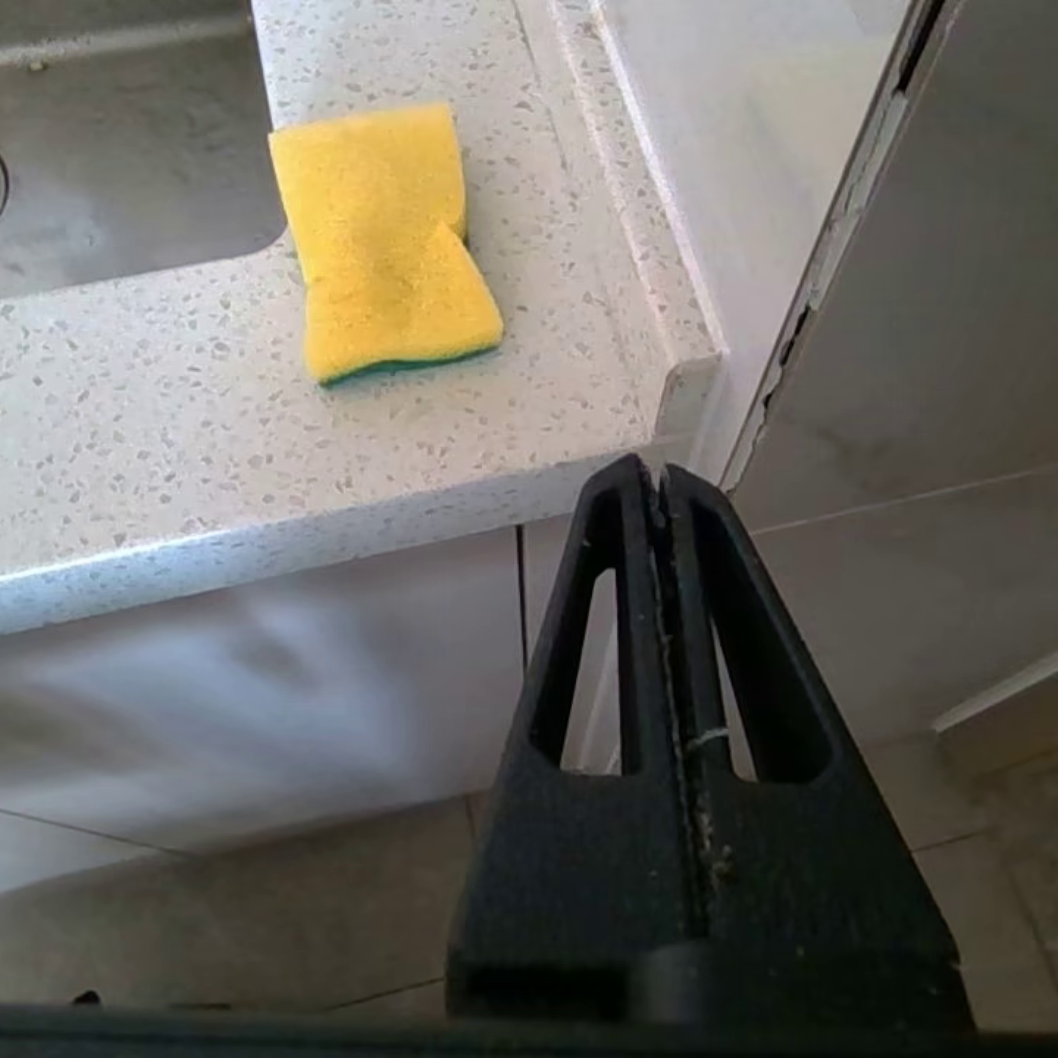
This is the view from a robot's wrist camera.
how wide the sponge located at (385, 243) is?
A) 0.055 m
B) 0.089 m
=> A) 0.055 m
